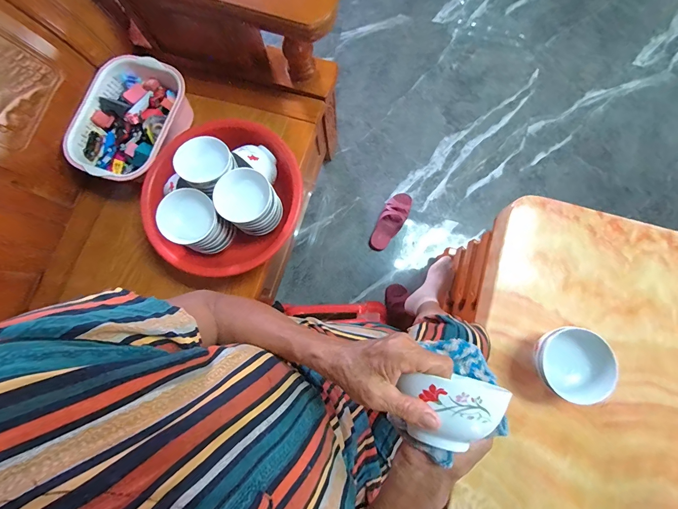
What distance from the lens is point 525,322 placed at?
22.49 inches

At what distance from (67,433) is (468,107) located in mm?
1482

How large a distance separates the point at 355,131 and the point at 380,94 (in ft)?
0.610

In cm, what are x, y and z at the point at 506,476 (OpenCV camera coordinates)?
(26.9, 35.5, 52.3)

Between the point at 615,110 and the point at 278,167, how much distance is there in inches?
54.38

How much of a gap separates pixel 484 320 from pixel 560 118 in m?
1.136

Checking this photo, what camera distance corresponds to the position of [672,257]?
1.932 ft

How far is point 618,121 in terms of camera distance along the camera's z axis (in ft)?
4.157

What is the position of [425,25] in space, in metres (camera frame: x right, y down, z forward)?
(0.373, -0.990, 1.410)

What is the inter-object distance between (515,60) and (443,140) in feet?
1.660

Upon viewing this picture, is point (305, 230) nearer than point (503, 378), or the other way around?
point (503, 378)

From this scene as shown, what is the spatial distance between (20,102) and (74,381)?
845 mm

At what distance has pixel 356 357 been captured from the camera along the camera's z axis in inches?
11.17

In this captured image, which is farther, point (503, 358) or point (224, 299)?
point (503, 358)

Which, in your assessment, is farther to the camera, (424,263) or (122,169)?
(424,263)

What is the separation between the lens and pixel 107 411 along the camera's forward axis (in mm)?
188

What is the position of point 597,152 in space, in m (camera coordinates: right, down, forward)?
(0.994, -0.390, 1.254)

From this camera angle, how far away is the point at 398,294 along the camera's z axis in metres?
1.117

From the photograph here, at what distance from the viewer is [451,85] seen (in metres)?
1.327

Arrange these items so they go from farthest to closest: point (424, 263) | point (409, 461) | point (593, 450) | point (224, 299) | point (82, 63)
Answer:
point (424, 263) > point (82, 63) > point (593, 450) > point (224, 299) > point (409, 461)

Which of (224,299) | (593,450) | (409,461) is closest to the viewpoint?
(409,461)

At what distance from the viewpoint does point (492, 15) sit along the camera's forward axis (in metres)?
1.386

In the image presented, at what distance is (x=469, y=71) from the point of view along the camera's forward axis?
1.341 meters
